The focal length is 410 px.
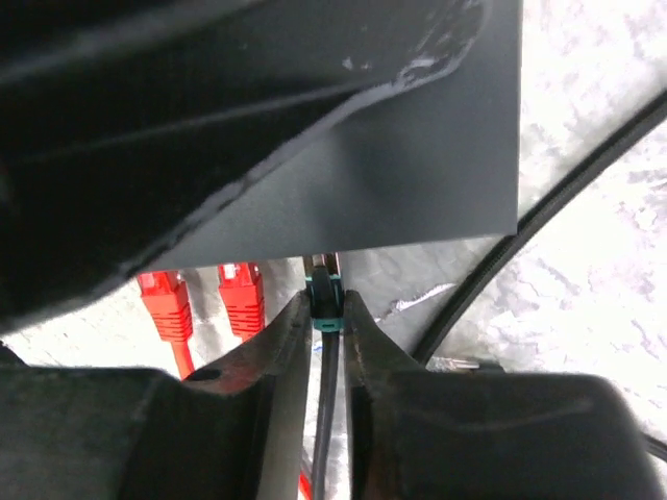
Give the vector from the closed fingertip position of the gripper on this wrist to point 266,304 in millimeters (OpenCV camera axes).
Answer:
(-24, 4, 12)

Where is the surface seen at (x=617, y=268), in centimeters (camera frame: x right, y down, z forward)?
(9.5, 0.7, 14.0)

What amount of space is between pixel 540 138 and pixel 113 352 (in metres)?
0.191

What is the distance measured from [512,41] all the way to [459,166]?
0.030 m

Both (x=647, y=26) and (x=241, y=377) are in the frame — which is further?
(x=647, y=26)

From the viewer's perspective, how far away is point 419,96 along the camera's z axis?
10.0cm

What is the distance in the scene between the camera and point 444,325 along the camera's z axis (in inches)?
6.07

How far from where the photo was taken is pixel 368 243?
4.67 inches

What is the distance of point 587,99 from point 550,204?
33 millimetres

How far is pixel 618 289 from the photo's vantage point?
143mm

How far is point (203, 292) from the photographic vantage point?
0.533 ft

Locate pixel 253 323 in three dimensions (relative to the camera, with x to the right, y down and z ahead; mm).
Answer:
(-31, 27, 145)

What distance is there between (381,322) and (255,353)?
80mm

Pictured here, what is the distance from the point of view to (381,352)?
0.288 ft

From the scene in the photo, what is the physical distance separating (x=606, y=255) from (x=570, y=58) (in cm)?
6.6

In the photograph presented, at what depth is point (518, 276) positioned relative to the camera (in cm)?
14.5

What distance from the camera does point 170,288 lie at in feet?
0.469

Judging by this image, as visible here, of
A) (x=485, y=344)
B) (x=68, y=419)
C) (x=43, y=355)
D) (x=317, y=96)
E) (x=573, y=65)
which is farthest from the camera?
(x=43, y=355)

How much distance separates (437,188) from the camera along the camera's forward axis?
0.109 metres

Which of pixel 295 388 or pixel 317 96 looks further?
pixel 295 388

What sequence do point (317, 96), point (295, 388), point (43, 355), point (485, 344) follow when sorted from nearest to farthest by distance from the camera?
point (317, 96), point (295, 388), point (485, 344), point (43, 355)

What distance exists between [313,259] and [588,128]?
94 millimetres

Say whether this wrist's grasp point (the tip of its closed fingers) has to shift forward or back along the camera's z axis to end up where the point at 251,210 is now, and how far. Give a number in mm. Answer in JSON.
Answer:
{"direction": "back", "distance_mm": 30}

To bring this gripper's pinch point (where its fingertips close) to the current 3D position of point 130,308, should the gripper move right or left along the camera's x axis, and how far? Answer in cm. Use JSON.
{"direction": "left", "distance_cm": 8.3}

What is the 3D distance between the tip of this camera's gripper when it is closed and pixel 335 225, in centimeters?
4.0

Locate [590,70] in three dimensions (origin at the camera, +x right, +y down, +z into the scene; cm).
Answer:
(7.2, -5.1, 11.6)

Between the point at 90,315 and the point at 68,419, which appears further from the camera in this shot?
the point at 90,315
